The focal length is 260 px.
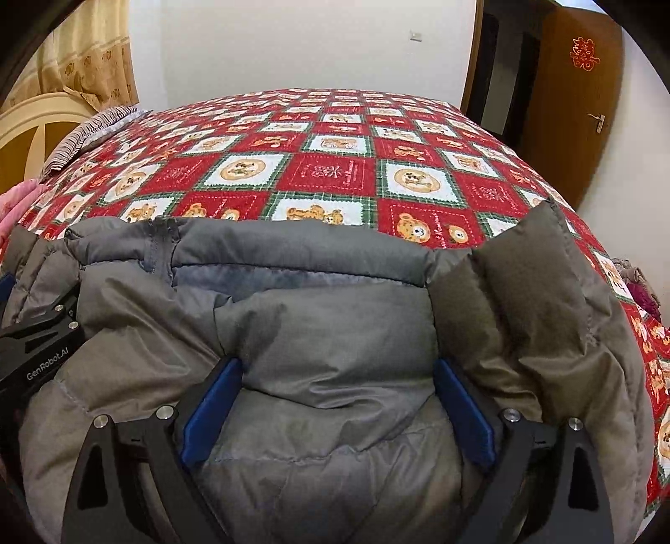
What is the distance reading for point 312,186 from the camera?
238mm

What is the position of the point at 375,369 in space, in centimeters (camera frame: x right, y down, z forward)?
(1.5, 3.2, 9.9)

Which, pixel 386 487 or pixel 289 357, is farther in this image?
pixel 289 357

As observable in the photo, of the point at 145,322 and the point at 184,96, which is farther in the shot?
the point at 184,96

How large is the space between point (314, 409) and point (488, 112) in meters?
4.245

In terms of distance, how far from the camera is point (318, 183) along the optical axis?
24.3 centimetres

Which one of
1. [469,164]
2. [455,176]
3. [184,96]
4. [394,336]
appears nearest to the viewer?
[394,336]

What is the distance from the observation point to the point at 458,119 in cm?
57.6

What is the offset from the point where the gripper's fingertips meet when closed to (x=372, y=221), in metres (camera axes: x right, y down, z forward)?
(0.028, -0.092, 0.078)

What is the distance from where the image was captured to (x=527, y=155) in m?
1.752

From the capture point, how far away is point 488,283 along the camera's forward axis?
0.325ft

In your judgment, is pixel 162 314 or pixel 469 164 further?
pixel 469 164

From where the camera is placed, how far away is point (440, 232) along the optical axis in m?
0.201

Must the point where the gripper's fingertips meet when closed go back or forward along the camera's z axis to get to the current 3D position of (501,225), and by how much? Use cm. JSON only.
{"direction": "forward", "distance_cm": 8.6}

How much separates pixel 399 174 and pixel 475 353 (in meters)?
0.231

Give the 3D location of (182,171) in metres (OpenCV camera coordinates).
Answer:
(-0.200, -0.152, 0.266)

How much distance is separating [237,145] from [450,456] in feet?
1.326

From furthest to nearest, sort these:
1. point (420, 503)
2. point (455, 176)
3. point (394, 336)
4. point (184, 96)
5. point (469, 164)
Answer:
1. point (184, 96)
2. point (469, 164)
3. point (455, 176)
4. point (394, 336)
5. point (420, 503)

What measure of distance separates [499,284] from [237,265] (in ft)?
0.388

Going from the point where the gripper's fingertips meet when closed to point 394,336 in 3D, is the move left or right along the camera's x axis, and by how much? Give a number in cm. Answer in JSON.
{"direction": "right", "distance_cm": 2.3}

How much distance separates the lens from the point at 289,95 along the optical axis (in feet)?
2.332

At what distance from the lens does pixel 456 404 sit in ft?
0.265

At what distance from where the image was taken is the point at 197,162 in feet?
0.914

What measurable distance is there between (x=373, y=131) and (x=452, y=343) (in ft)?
1.354

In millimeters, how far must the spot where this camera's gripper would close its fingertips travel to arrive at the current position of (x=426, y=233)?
129

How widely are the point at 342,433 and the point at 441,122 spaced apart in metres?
0.639

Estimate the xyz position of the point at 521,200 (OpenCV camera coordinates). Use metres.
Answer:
(0.238, -0.115, 0.259)
